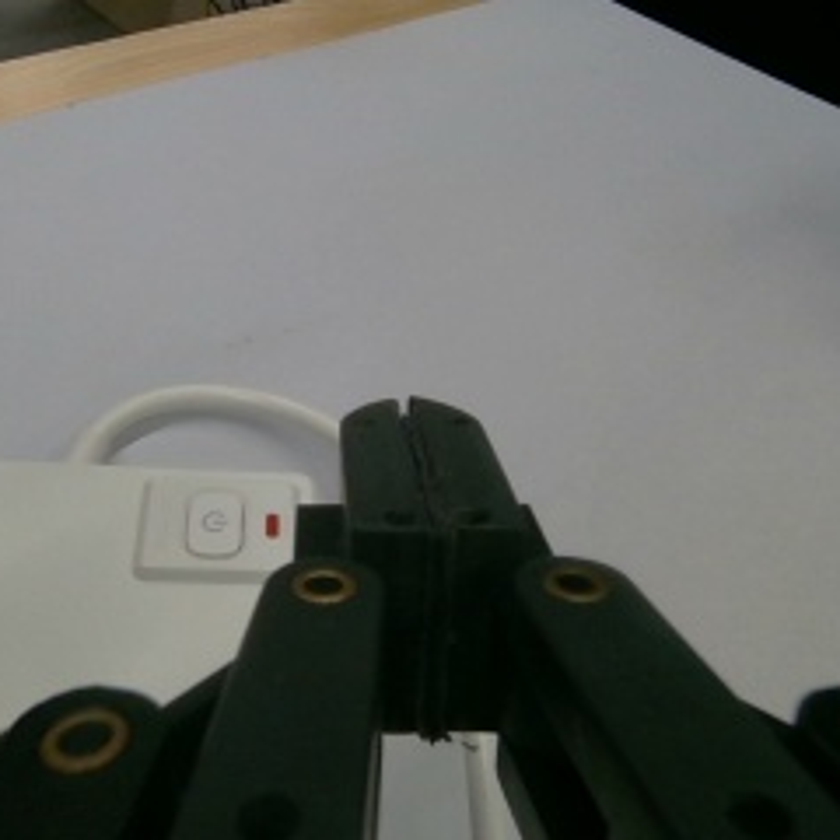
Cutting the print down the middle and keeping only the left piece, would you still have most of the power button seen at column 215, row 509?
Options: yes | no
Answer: yes
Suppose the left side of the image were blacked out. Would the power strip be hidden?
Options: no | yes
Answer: yes
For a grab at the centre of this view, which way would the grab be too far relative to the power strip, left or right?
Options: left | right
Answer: right
